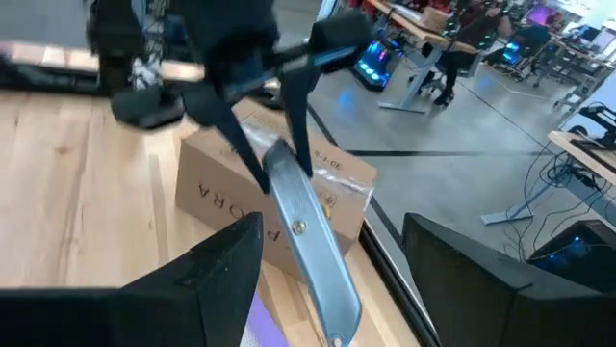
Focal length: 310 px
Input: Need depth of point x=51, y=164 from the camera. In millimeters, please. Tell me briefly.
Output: From the lens, point x=51, y=164 is about 451 mm away.
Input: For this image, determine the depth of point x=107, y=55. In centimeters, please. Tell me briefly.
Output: From the viewpoint of this photo, point x=107, y=55 is 55.1 cm away.
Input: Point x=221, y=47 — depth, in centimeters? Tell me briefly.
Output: The estimated depth of point x=221, y=47 from the camera is 21.0 cm.
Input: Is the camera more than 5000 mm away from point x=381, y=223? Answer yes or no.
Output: no
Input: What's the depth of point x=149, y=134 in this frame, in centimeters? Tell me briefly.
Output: From the lens, point x=149, y=134 is about 56.1 cm away.
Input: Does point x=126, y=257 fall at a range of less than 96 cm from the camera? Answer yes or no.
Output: yes
